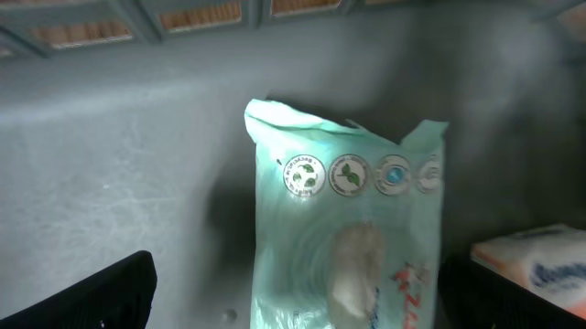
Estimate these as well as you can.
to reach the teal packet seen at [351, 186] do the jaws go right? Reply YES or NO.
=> YES
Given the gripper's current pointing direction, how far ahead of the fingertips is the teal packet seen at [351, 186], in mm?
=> Approx. 19 millimetres.
